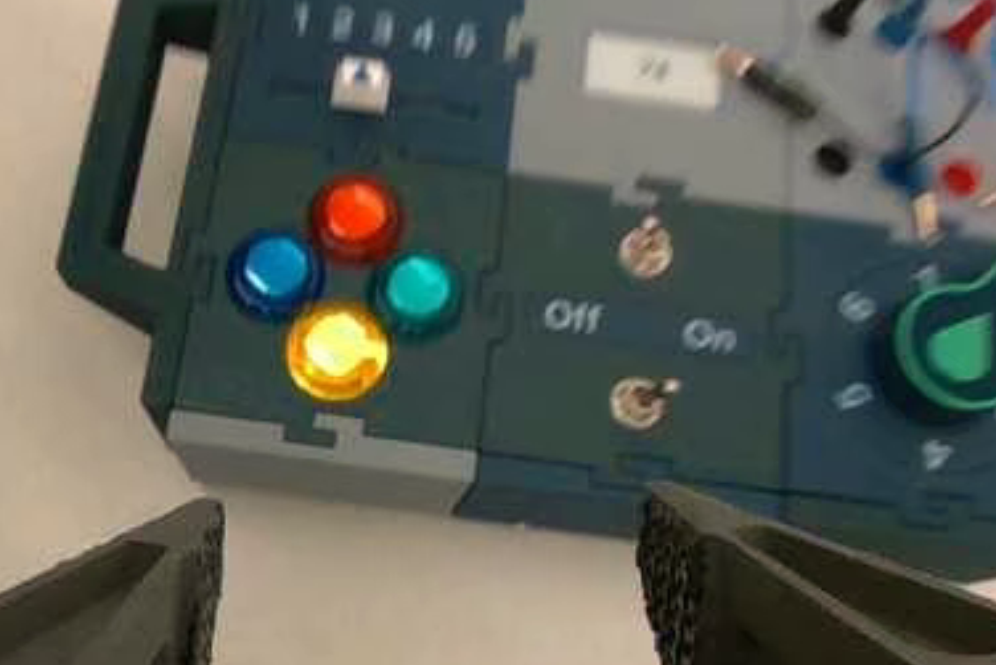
- Is the glossy amber-yellow button at (x=335, y=348) more than 6.5 centimetres wide, edge to edge? True or false?
- false
- how far between the glossy amber-yellow button at (x=335, y=348) and the blue button at (x=268, y=271)
Tell me briefly.
- 3.3 centimetres
